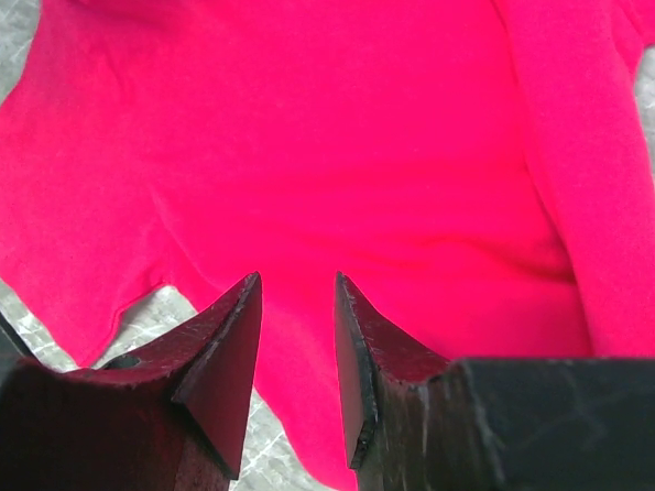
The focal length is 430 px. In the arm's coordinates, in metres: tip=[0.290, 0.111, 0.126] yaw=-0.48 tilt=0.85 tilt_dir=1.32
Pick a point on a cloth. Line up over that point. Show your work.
Cloth: pixel (421, 133)
Where the gripper would land: (352, 253)
Offset right in the image ~ 0.040 m
Offset up in the image ~ 0.069 m
Image right, in the arm's axes = (cos(yaw), sin(yaw)) = (cos(-0.48), sin(-0.48)) = (0.887, -0.462)
Image up, in the arm's axes = (-sin(yaw), cos(yaw)) = (0.462, 0.887)
Move = offset right * image right + offset up * image up = 0.040 * (0.887, -0.462) + 0.069 * (0.462, 0.887) = (0.067, 0.043) m
Goal = tip + move = (0.290, 0.111) + (0.067, 0.043) = (0.357, 0.154) m
Length of the move = sqrt(0.067**2 + 0.043**2) = 0.080 m
Lined up before the move (within 0.02 m)? 0.080 >= 0.02, so no
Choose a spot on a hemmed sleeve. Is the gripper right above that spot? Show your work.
Hemmed sleeve: pixel (587, 159)
Where the gripper would land: (352, 253)
Offset right in the image ~ 0.120 m
Offset up in the image ~ 0.051 m
Image right, in the arm's axes = (cos(yaw), sin(yaw)) = (cos(-0.48), sin(-0.48)) = (0.887, -0.462)
Image up, in the arm's axes = (-sin(yaw), cos(yaw)) = (0.462, 0.887)
Move = offset right * image right + offset up * image up = 0.120 * (0.887, -0.462) + 0.051 * (0.462, 0.887) = (0.130, -0.010) m
Goal = tip + move = (0.290, 0.111) + (0.130, -0.010) = (0.420, 0.101) m
Length of the move = sqrt(0.130**2 + (-0.010)**2) = 0.130 m
Lined up (within 0.02 m)? 0.130 >= 0.02, so no
